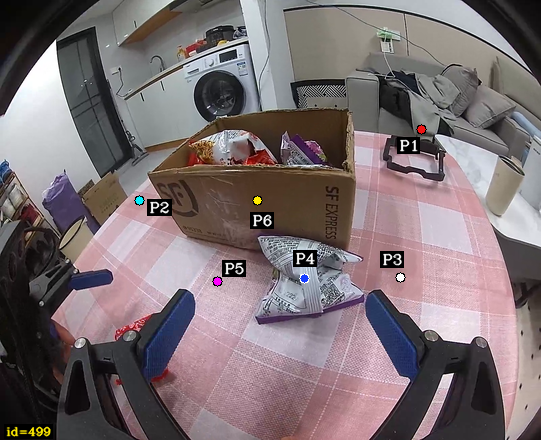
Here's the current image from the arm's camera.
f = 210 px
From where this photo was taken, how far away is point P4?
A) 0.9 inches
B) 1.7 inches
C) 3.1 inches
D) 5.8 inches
D
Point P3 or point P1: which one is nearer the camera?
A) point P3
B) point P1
A
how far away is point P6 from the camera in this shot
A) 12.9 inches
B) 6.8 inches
B
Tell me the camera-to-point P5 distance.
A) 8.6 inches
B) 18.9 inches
A
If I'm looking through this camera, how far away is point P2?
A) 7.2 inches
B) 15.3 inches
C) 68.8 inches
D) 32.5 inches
B
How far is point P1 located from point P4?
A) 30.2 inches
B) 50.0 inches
B
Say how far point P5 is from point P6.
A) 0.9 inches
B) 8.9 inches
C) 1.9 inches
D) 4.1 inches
D
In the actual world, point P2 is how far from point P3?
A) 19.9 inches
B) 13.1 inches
A
